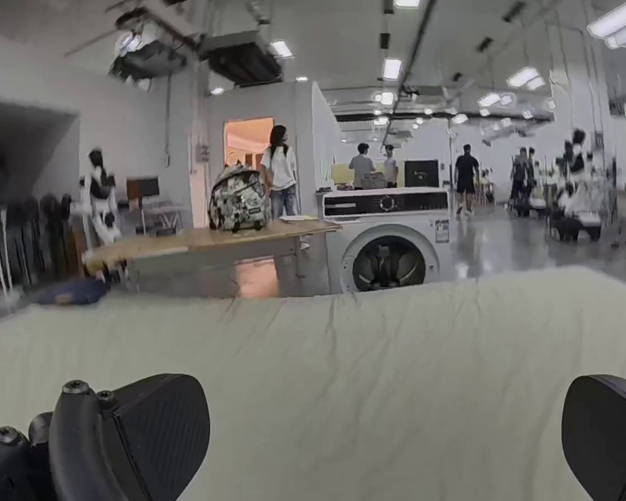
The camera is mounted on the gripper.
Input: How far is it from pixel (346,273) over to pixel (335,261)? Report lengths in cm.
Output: 8.1 cm
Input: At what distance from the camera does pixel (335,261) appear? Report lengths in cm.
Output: 147.3 cm
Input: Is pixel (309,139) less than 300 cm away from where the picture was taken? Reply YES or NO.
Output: NO
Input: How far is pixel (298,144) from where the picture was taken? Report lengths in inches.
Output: 246.2 in
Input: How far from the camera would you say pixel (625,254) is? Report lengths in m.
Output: 2.296 m
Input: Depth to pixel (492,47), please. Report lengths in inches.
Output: 251.1 in
